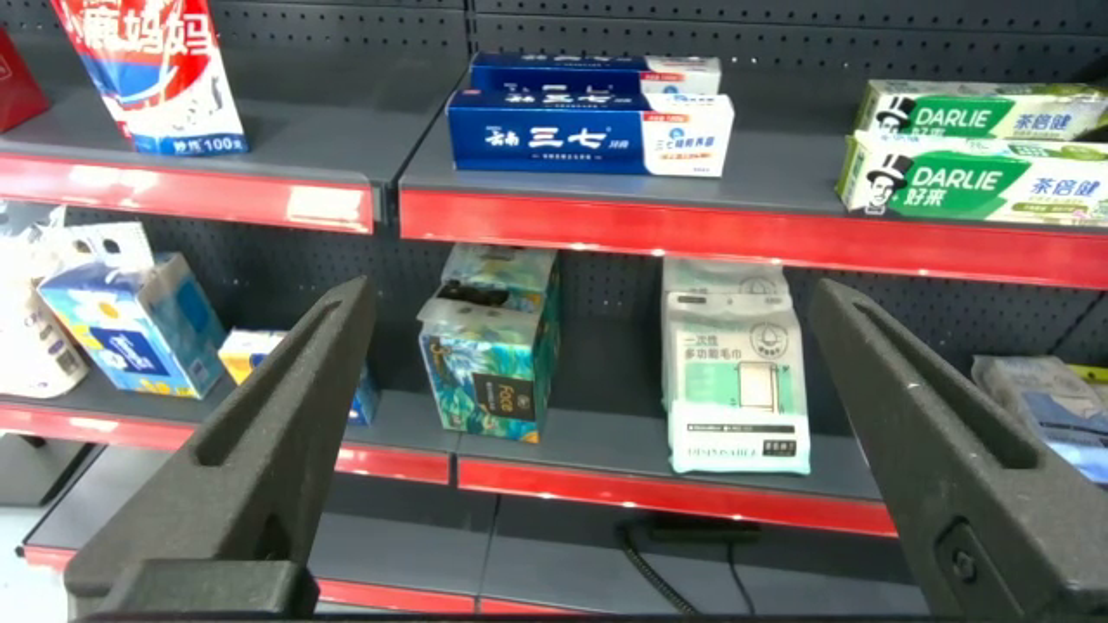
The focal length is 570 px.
<question>Determine whether the white pack is wider than 26 centimeters. Return a boolean.</question>
<answer>False</answer>
<question>What's the camera's distance to the white pack, in centimetres? Roughly is fine.</question>
<answer>73 centimeters or so.</answer>
<question>How far is the white pack to the green boxes, in centimetres? Roughly is fine.</question>
<answer>Around 37 centimeters, point to point.</answer>
